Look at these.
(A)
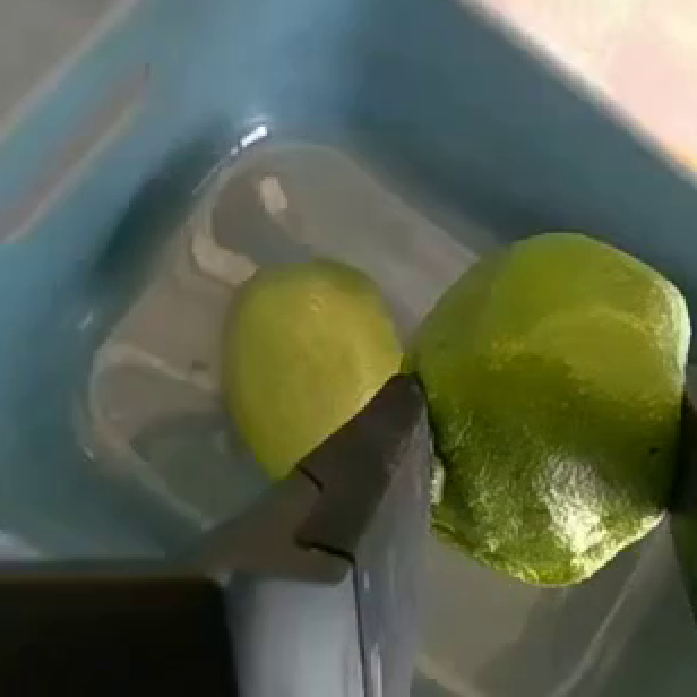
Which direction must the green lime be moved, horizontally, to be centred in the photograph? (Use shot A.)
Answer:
left
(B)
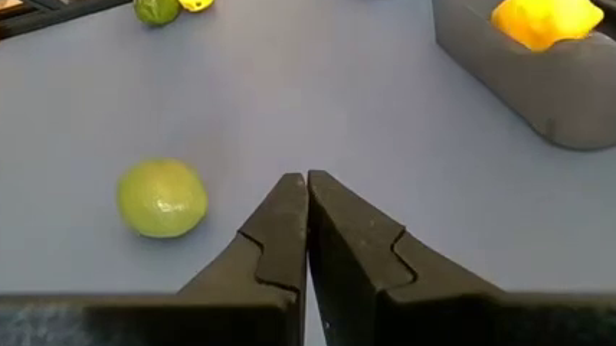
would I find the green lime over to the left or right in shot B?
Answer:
left
